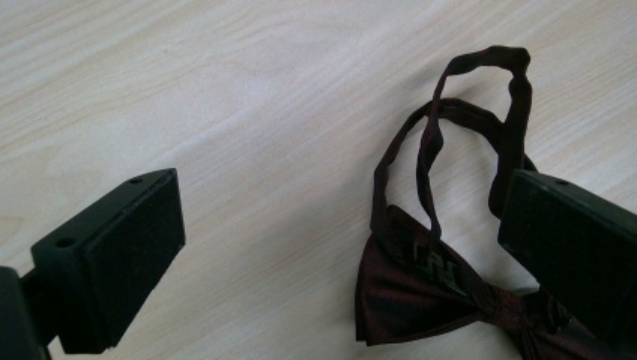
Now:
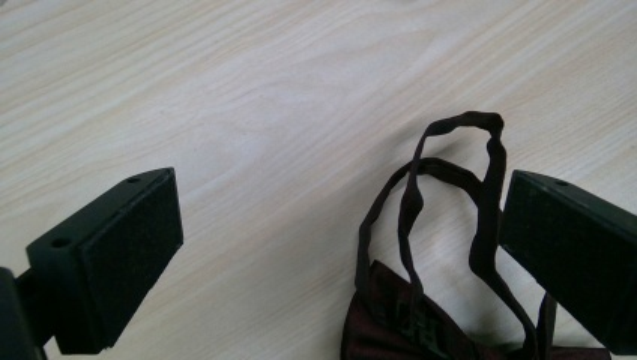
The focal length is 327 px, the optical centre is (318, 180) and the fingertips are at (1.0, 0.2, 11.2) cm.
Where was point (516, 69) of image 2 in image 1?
[539, 10]
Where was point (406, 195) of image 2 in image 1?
[426, 133]
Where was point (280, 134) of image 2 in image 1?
[291, 75]
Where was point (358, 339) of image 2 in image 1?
[374, 281]
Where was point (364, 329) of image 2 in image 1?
[380, 270]
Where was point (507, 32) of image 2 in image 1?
out of view
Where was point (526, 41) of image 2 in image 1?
out of view
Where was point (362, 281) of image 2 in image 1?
[379, 221]
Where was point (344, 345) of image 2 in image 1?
[359, 287]
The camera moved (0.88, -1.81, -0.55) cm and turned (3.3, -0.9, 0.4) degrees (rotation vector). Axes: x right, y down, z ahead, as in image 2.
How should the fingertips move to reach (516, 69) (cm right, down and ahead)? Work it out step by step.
Match in image 1: (539, 10)
Lens distortion: small
Corrected for the turn = (539, 10) rotated by (-3.3, 0.9, -0.4) degrees = (539, 30)
Disparity in y = 30 - 69 = -39 px
Pixels from centre = 30 - 180 = -150 px
Depth = (focal length · move down - pixels from centre · move ahead) / disparity = (327 · (-1.81) - (-150) · (-0.55)) / (-39) = (-591.87 - 82.5) / (-39) = -674.37 / (-39) = 17.3 cm
Right of the camera = (x - centre x) · depth / focal length = (516 - 318) · 17.3 / 327 = 10.5 cm
Down from the camera = (y - centre y) · depth / focal length = (69 - 180) · 17.3 / 327 = -5.9 cm
Offset = (right, down, depth) - fingertips = (10.5, -5.9, 17.3) - (1.0, 0.2, 11.2) = (9.5, -6.1, 6.1) cm
Would closing now pinch that exact spot? no
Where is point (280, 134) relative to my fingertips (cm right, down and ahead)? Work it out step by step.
Match in image 1: (291, 75)
Lens distortion: small
Corrected for the turn = (291, 75) rotated by (-3.3, 0.9, -0.4) degrees = (296, 96)
Disparity in y = 96 - 134 = -38 px
Pixels from centre = 96 - 180 = -84 px
Depth = (focal length · move down - pixels from centre · move ahead) / disparity = (327 · (-1.81) - (-84) · (-0.55)) / (-38) = (-591.87 - 46.2) / (-38) = -638.07 / (-38) = 16.8 cm
Right of the camera = (x - centre x) · depth / focal length = (280 - 318) · 16.8 / 327 = -2.0 cm
Down from the camera = (y - centre y) · depth / focal length = (134 - 180) · 16.8 / 327 = -2.4 cm
Offset = (right, down, depth) - fingertips = (-2.0, -2.4, 16.8) - (1.0, 0.2, 11.2) = (-3.0, -2.6, 5.6) cm
Would closing now pinch that exact spot? no
